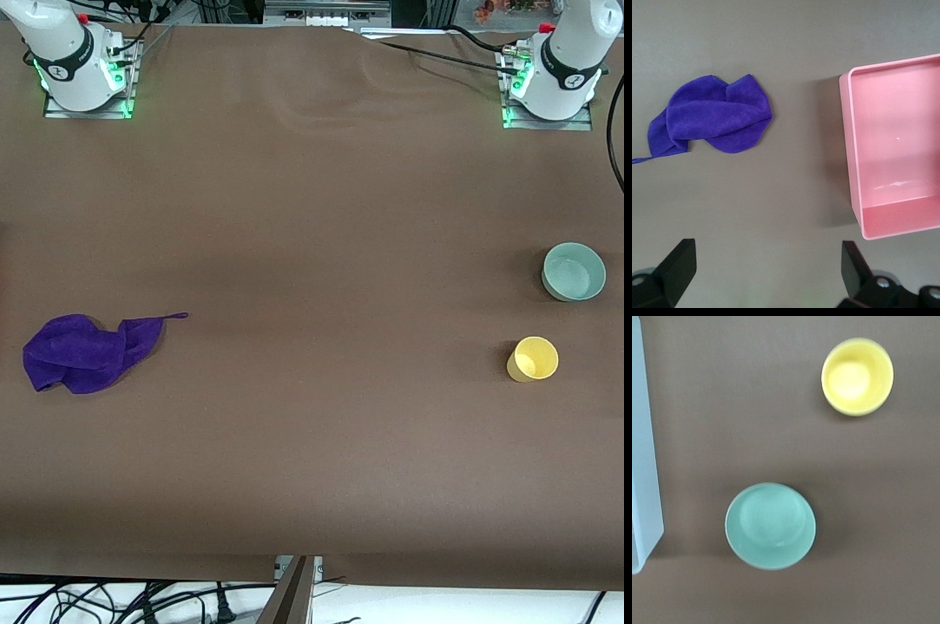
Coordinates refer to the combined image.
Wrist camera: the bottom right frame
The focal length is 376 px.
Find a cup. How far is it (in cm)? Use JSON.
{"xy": [856, 377], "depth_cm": 48.3}
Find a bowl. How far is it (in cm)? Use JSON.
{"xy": [770, 525], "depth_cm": 54.0}
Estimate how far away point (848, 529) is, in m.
0.55
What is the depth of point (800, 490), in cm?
53.1
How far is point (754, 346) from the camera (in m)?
0.48
